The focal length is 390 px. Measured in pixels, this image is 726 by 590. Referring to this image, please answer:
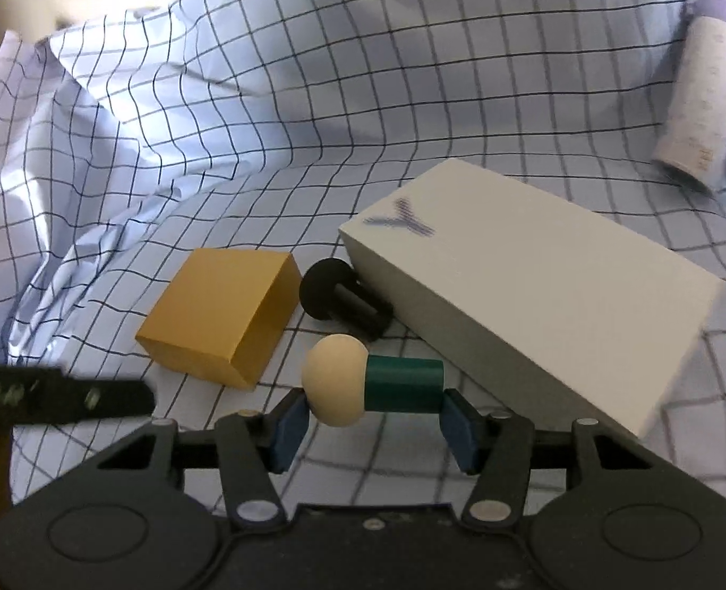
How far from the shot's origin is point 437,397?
0.424 feet

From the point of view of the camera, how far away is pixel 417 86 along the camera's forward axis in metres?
0.349

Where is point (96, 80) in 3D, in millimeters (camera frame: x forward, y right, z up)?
(350, -327, 261)

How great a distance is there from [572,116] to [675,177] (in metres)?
0.117

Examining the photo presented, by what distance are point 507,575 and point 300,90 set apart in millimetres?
419

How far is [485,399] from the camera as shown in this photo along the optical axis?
18.1 centimetres

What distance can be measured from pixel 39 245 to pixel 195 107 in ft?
0.744

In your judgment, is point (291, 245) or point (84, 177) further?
point (84, 177)

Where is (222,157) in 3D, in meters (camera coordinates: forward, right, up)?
(0.428, -0.166, 0.161)

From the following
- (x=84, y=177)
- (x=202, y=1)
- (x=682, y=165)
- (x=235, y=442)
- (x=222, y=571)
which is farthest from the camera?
(x=84, y=177)

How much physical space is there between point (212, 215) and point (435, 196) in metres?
0.253

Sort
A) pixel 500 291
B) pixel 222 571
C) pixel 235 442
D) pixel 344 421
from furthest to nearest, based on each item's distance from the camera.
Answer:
pixel 500 291 → pixel 344 421 → pixel 235 442 → pixel 222 571

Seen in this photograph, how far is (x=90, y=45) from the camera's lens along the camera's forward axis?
347mm

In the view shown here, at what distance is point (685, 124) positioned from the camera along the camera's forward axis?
0.669 feet

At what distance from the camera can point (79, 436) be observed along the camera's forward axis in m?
0.230

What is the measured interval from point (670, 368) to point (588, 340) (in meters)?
0.035

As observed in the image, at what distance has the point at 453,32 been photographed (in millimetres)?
302

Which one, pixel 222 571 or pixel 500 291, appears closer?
pixel 222 571

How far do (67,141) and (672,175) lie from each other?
62.4cm

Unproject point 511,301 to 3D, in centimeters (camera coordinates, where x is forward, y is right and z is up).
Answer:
(15.2, 5.9, -0.3)

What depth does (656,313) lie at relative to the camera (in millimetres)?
126

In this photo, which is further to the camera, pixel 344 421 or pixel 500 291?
pixel 500 291

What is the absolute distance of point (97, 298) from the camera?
314 mm
